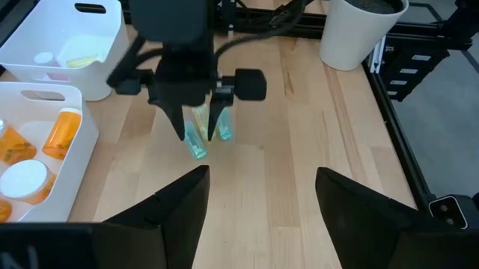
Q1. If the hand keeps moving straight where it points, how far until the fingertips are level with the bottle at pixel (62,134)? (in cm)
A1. 22.0

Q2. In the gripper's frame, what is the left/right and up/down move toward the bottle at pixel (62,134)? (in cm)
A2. left: 26.2, then down: 5.5

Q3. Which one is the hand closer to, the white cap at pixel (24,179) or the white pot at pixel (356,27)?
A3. white cap

